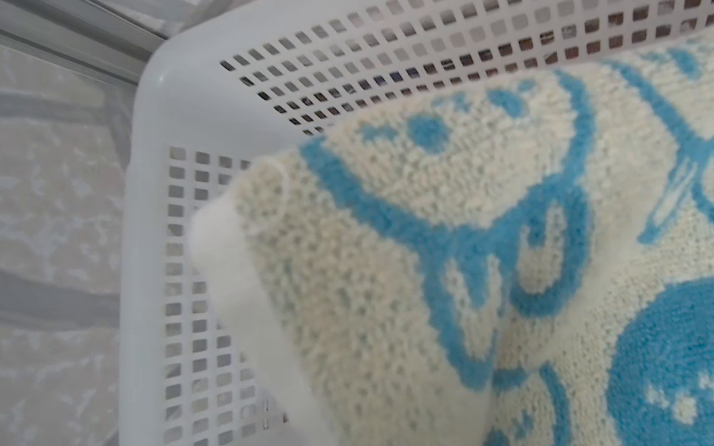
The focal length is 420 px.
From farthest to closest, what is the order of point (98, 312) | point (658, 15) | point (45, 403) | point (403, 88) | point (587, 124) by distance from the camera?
point (98, 312) > point (45, 403) > point (403, 88) > point (658, 15) > point (587, 124)

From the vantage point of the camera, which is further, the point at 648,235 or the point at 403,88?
the point at 403,88

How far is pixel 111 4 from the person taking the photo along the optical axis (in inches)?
11.38

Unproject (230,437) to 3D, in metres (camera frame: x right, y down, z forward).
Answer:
(-0.072, 0.119, 0.269)

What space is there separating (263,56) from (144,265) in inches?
4.89

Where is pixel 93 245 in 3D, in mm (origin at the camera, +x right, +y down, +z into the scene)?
(-162, 13, 303)

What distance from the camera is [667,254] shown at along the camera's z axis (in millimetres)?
85

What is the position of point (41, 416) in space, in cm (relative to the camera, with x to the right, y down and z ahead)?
(-17.2, 10.2, 27.3)

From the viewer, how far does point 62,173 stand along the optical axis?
0.292 meters

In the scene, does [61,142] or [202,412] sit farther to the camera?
[61,142]

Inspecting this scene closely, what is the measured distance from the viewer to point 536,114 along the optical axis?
0.253ft

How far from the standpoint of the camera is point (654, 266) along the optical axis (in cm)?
8.6

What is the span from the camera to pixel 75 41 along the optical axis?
0.942ft

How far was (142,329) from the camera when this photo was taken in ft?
0.811

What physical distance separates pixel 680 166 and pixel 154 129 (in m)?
0.258

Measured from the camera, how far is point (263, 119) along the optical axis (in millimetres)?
289

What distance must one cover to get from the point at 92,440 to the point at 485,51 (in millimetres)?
319

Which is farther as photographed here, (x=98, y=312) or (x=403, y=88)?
(x=98, y=312)

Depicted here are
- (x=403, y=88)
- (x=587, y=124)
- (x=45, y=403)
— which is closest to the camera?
(x=587, y=124)

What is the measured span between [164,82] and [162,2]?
6.5cm

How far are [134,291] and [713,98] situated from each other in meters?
0.262

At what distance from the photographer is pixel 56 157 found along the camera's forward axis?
0.291 m

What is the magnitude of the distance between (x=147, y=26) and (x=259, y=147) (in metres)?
0.104
